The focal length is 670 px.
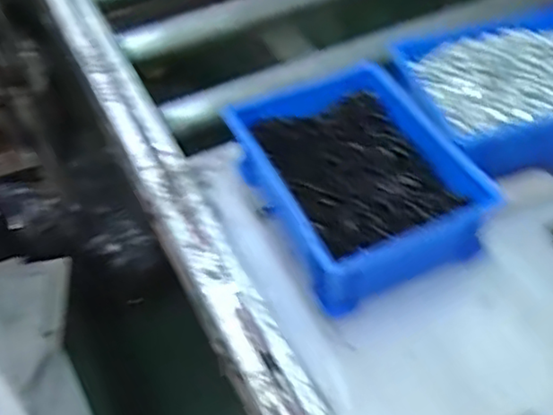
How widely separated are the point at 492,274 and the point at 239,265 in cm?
19.7

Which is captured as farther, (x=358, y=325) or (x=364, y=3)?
(x=364, y=3)

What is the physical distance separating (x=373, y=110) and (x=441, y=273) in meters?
0.157

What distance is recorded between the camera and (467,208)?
18.94 inches

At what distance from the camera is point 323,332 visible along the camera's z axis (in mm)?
485

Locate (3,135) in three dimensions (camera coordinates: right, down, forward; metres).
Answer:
(-0.484, -0.127, 1.197)

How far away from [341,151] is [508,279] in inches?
6.62

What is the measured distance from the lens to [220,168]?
1.977 feet

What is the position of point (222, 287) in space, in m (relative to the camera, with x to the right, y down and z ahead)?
(-0.041, 0.061, 0.511)

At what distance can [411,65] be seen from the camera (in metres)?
0.602

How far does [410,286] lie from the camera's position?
50.9 cm

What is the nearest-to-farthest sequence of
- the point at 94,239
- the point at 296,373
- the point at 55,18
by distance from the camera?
the point at 296,373 < the point at 55,18 < the point at 94,239

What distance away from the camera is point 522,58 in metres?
0.598

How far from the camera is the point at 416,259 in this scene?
488 mm

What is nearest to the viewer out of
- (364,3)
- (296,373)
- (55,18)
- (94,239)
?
(296,373)

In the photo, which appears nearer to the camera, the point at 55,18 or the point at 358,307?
the point at 358,307

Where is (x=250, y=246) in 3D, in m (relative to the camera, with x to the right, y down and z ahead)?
(-0.021, 0.032, 0.547)

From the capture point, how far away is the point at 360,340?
0.487m

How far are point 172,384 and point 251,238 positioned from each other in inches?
37.56

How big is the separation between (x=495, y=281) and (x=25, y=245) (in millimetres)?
1035

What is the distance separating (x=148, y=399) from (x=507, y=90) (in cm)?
108.4

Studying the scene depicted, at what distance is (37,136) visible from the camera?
1206 millimetres

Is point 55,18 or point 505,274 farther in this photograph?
point 55,18
